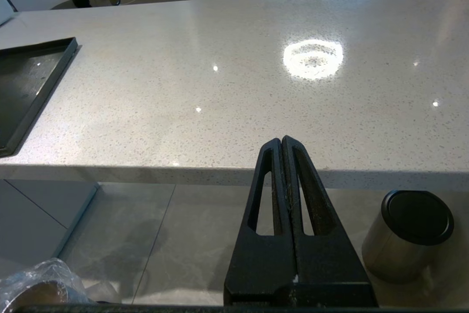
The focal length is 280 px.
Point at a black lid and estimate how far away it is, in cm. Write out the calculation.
Location: (417, 217)
Edge pixels: (382, 216), (453, 219)
Apparent span = sqrt((453 - 382)^2 + (219 - 216)^2) = 71 px
Physical span ≈ 19.9 cm
Depth = focal length * physical span / apparent span = 280 * 19.9 / 71 = 78.5 cm
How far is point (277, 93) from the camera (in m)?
0.431
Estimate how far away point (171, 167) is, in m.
0.351
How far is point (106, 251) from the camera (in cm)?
116.3
